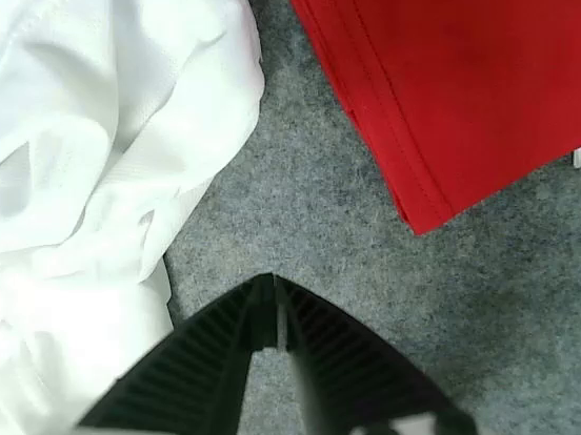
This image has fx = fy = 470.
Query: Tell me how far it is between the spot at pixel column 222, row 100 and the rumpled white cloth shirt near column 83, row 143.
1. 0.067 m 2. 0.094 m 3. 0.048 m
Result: 3. 0.048 m
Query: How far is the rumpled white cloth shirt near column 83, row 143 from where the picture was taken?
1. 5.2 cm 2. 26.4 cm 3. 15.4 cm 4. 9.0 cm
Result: 3. 15.4 cm
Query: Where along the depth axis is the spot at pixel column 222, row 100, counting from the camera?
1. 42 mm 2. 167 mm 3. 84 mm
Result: 2. 167 mm
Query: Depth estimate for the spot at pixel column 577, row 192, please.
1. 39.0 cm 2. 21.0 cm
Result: 2. 21.0 cm
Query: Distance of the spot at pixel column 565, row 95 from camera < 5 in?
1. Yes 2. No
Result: 2. No
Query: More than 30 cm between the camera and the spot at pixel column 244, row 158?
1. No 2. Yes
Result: 1. No
